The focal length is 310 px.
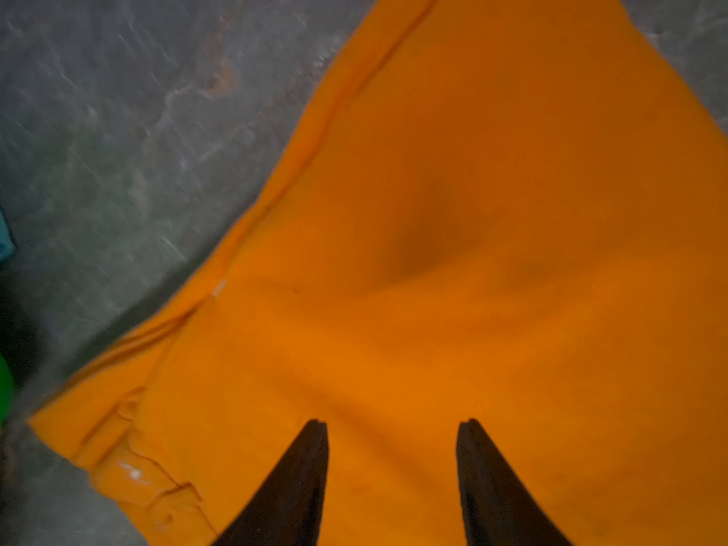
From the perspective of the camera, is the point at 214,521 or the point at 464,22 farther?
the point at 214,521

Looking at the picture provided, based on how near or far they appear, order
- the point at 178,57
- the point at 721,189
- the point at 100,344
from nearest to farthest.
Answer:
the point at 721,189 < the point at 178,57 < the point at 100,344

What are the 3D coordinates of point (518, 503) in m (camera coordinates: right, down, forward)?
(0.032, 0.044, 0.062)

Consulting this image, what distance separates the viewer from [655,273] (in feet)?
0.383

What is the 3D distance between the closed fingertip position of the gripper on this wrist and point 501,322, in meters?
0.073

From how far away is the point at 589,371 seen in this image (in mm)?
129

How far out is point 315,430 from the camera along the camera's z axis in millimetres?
87

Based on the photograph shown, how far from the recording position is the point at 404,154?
0.448 ft

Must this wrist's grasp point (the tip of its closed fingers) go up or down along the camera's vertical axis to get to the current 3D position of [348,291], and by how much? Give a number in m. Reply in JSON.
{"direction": "up", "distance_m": 0.041}

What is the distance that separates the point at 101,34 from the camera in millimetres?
164

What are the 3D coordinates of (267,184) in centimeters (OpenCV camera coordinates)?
(-4.8, -4.2, 15.8)

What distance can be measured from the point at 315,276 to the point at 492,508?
116mm

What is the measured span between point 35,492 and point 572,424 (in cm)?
37.4

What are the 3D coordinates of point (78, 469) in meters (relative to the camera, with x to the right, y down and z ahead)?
(-0.201, 0.129, 0.234)

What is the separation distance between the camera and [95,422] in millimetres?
216

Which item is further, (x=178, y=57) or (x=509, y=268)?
(x=178, y=57)

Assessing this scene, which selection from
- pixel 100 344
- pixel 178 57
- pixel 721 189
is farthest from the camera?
pixel 100 344

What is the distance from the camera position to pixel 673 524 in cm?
13.1

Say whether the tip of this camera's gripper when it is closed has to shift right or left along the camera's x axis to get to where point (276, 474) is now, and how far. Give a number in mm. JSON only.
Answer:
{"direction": "left", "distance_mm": 28}

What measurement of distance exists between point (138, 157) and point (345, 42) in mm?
125

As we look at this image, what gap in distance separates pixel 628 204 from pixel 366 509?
0.628 ft

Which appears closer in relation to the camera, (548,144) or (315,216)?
(548,144)

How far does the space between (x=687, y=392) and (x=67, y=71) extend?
333 millimetres

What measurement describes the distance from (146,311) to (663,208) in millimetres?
265

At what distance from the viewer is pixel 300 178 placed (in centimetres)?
15.4

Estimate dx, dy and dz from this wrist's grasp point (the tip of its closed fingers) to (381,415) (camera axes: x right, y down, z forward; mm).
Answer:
(2, 20, 64)

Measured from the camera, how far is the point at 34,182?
0.194 meters
